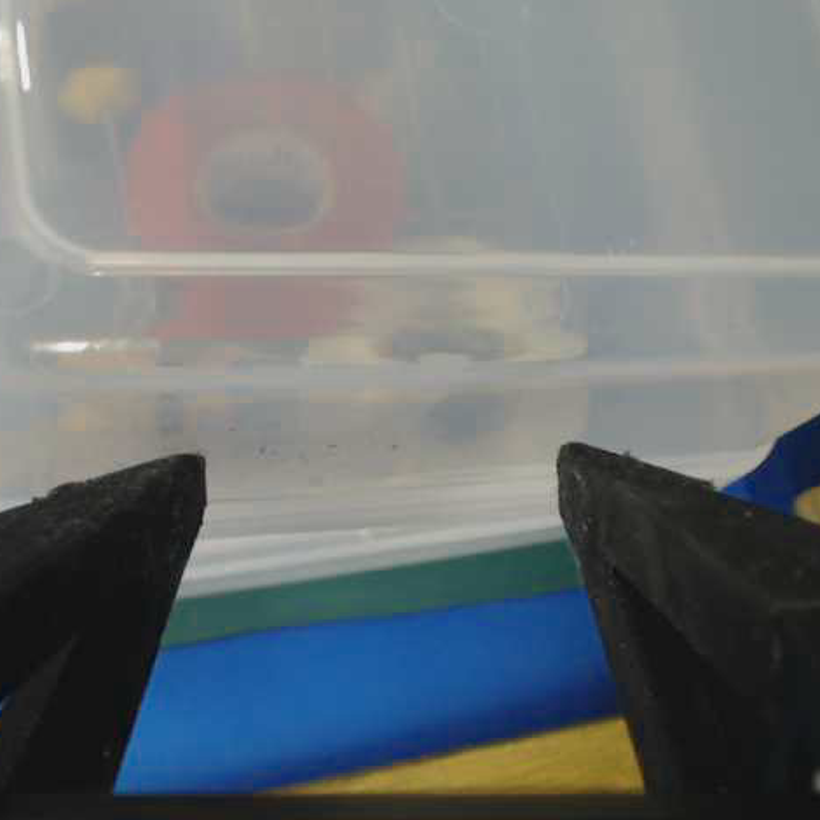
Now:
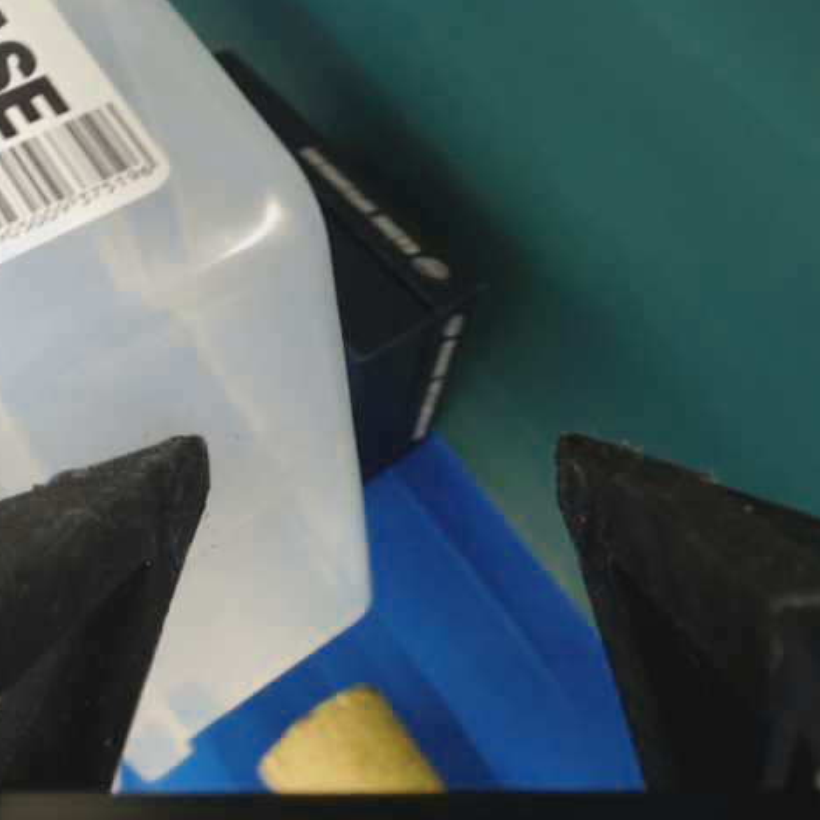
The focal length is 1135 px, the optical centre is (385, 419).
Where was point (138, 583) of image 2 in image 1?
on the gripper
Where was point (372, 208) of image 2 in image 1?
out of view
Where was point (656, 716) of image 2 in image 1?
on the gripper
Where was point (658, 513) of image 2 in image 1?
on the gripper
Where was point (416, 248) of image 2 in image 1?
out of view
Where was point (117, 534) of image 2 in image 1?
on the gripper
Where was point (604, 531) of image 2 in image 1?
on the gripper
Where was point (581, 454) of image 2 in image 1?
on the gripper
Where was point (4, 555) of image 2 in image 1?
on the gripper
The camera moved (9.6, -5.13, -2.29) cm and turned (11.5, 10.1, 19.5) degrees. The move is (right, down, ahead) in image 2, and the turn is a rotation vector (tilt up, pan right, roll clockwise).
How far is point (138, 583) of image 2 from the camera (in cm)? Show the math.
Match in image 1: it moves with the camera, so can't triangulate
Depth by eye ≈ 13.5 cm
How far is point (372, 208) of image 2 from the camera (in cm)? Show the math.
Match in image 1: out of view, so can't triangulate
Depth by eye ≈ 35.1 cm
